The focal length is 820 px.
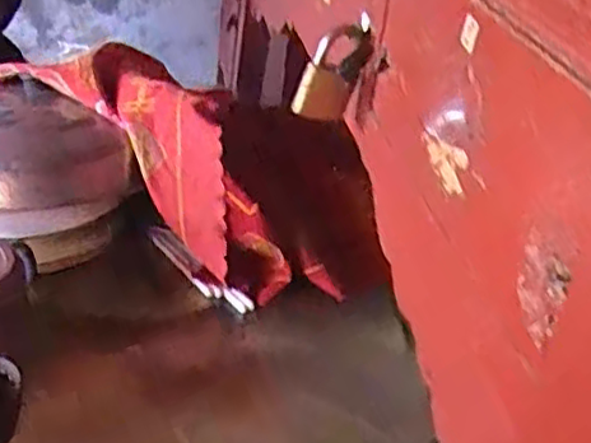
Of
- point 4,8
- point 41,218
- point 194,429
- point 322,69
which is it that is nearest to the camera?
point 322,69

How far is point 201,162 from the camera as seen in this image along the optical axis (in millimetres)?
842

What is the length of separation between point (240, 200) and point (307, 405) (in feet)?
0.719

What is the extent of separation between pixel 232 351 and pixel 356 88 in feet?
1.052

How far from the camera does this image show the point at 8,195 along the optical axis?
2.570ft

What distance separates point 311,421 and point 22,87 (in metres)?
0.493

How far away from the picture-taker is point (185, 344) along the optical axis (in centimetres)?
82.8

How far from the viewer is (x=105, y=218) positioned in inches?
32.96

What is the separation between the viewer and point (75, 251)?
0.851 meters

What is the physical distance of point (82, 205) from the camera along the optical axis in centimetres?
81.3

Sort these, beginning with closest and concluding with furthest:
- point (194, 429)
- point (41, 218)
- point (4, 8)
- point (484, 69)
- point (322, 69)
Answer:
point (484, 69) → point (322, 69) → point (194, 429) → point (41, 218) → point (4, 8)

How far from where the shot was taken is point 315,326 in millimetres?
841

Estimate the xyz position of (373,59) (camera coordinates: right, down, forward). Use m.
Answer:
(0.060, -0.126, 0.634)

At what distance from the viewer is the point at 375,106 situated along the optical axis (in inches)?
25.06

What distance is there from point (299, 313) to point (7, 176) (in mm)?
324

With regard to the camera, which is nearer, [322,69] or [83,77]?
[322,69]

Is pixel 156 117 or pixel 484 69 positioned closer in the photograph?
pixel 484 69

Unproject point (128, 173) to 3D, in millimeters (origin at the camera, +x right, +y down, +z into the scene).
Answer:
(-170, -49, 820)

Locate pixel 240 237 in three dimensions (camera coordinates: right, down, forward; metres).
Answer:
(-0.056, 0.016, 0.822)

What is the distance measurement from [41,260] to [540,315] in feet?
1.916

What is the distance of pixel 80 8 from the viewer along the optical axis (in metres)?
2.231

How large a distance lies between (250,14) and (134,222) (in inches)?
18.16
